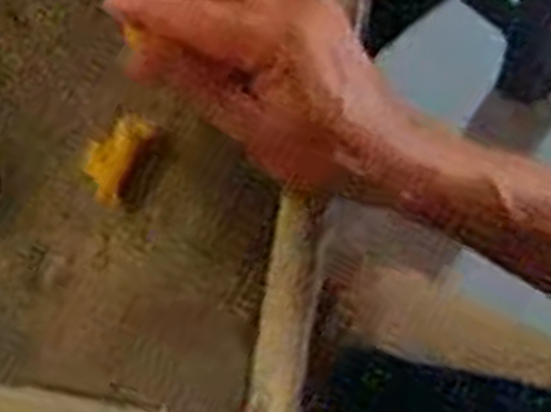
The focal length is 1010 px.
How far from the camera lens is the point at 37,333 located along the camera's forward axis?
1.601ft

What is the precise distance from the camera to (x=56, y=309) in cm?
49.2

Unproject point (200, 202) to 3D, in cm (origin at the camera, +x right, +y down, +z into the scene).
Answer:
(-3.6, -0.2, 49.1)

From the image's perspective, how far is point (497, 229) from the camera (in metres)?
0.474

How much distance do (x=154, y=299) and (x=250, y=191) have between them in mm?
69

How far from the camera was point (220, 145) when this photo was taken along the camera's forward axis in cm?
48.8

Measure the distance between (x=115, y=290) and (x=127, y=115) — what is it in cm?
8.6

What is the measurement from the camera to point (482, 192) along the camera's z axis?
46.3 centimetres

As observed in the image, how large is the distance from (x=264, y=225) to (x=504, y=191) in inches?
4.42

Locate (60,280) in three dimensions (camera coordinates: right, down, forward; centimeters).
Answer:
(-10.6, 3.7, 49.6)

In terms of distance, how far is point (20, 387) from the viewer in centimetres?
47.6

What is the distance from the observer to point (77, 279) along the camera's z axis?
495mm

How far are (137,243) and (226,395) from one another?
0.281 ft

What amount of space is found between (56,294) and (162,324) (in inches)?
2.20

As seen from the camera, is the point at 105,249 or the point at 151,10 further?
the point at 105,249

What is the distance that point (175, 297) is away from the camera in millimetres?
486

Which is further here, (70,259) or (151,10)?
(70,259)

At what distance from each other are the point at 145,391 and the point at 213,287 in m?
0.057

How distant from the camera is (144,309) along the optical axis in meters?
0.486

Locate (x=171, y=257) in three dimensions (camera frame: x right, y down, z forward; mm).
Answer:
(-51, 25, 491)
